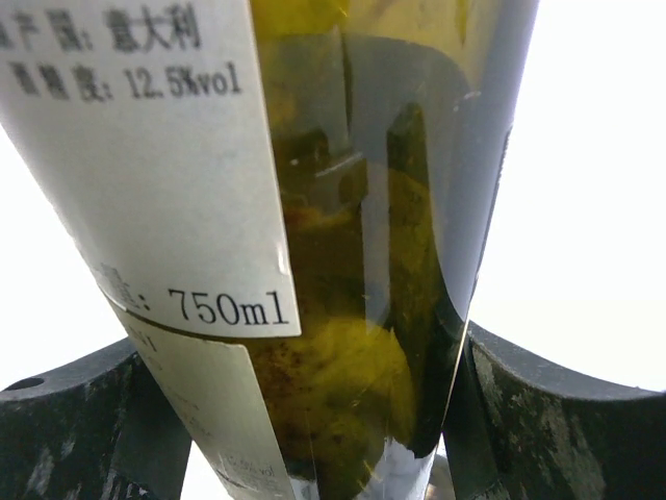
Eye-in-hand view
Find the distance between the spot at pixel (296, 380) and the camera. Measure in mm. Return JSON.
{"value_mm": 66}
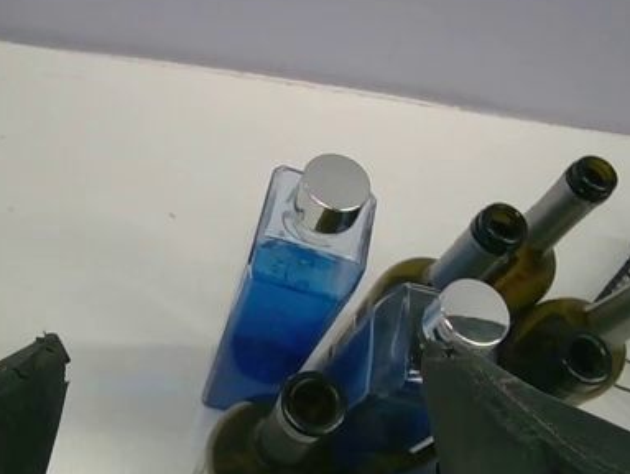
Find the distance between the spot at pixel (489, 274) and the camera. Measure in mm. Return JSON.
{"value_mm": 378}
